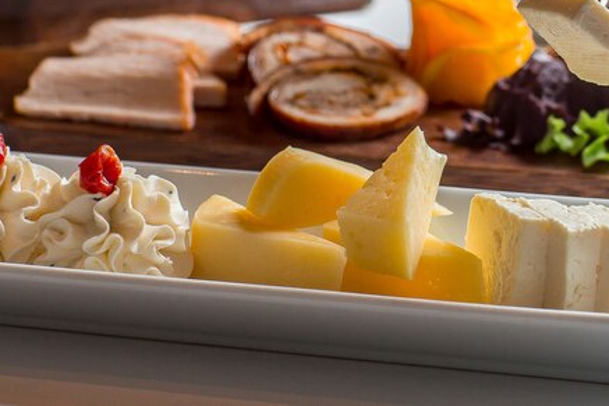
### Give the depth of the ham slice located at <112, 91> relative to the camera.
894 millimetres.

### Give the depth of the whipped cream cheese swirl located at <116, 228> relative to the camera.
714 millimetres.

### depth check: the rolled meat slice located at <343, 98> vs the white cheese block located at <560, 254>, which is farther
The rolled meat slice.

### How far from the spot at pixel <386, 274> is the ham slice located at <112, 91>?
234 millimetres.

### Length of the straight line joining the spot at pixel <298, 0> and the pale cheese cube located at <428, 276>?
448 millimetres.

### Which sits in front relative to the camera, the spot at pixel <298, 0> or the spot at pixel <386, 274>?
The spot at pixel <386, 274>.

